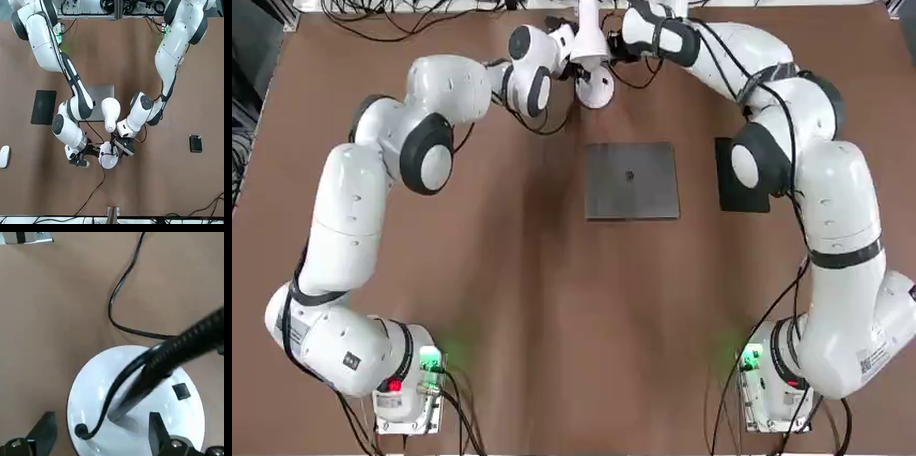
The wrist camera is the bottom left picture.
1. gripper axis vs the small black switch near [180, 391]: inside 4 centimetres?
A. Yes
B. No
B
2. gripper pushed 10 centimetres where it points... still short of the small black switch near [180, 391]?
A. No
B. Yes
A
